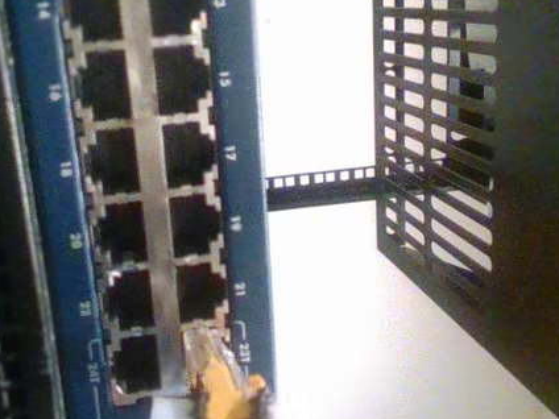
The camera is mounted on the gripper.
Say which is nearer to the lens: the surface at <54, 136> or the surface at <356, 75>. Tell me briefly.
The surface at <54, 136>, by the look of it.
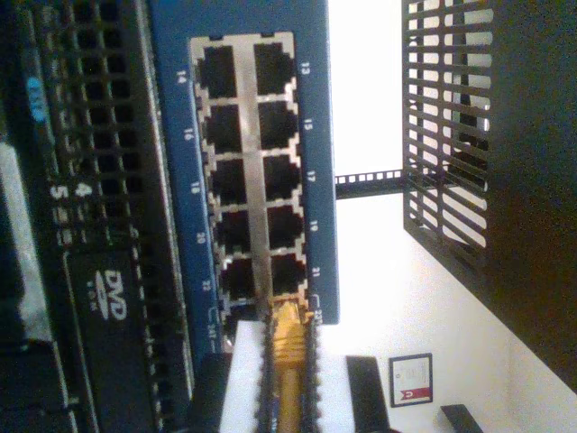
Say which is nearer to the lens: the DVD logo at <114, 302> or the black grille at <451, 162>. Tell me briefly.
The DVD logo, by the look of it.
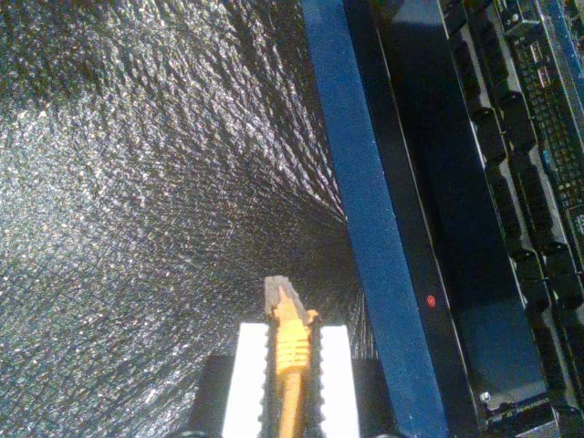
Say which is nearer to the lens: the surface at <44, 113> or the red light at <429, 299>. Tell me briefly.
The surface at <44, 113>, by the look of it.
